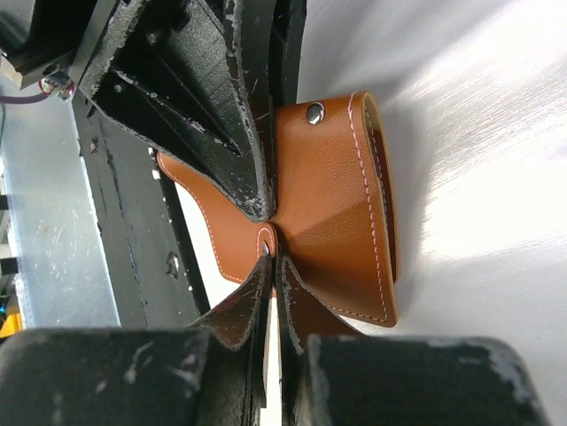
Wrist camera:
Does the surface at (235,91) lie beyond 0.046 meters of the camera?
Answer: yes
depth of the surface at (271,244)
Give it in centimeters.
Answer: Maybe 14.5 centimeters.
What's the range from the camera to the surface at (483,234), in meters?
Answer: About 0.106 meters.
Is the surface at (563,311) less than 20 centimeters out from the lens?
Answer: yes
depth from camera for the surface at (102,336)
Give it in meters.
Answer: Maybe 0.034 meters.
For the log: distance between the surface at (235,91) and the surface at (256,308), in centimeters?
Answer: Estimated: 5.9 centimeters.
